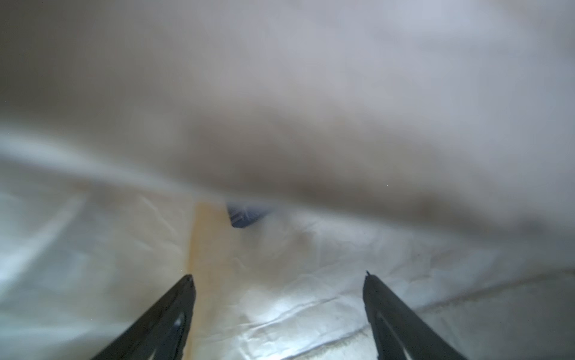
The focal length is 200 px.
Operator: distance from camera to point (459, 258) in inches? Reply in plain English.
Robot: Point (459, 258) sits about 4.6 in away.
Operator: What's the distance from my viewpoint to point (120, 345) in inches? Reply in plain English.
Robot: Estimated at 2.3 in.
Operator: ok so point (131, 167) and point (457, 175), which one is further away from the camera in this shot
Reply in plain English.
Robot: It would be point (131, 167).
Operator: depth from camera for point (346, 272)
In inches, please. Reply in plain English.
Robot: 5.9 in from the camera.
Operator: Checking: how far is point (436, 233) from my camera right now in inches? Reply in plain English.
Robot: Point (436, 233) sits about 4.9 in away.
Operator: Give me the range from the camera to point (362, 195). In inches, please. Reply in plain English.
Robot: Roughly 6.1 in.
